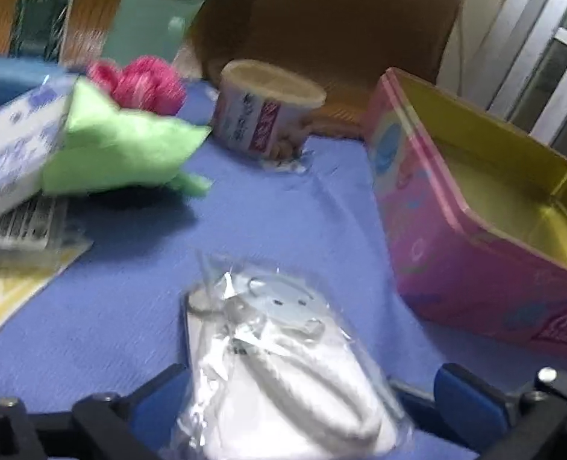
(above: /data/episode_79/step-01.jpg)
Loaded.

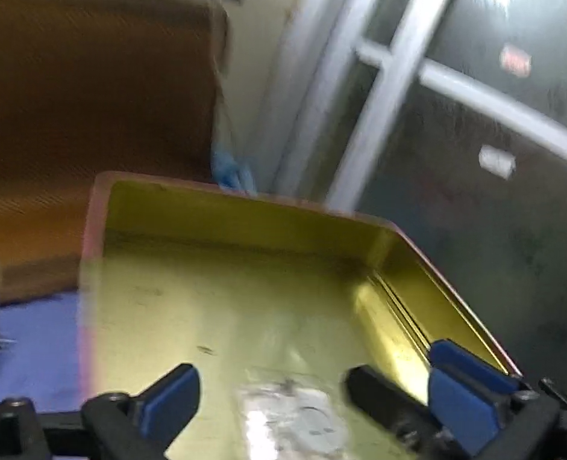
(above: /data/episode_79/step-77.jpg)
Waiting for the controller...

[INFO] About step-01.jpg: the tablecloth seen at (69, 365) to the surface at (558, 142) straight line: 27.3 in
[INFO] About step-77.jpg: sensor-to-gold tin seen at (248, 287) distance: 15.4 in
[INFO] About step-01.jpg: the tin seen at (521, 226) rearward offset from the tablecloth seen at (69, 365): 11.1 in
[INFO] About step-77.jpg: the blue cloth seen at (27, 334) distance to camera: 10.2 in
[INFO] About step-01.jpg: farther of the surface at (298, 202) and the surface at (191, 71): The surface at (191, 71)
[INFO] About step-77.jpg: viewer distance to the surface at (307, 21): 23.0 in
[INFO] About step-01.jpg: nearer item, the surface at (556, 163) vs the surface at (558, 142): The surface at (556, 163)
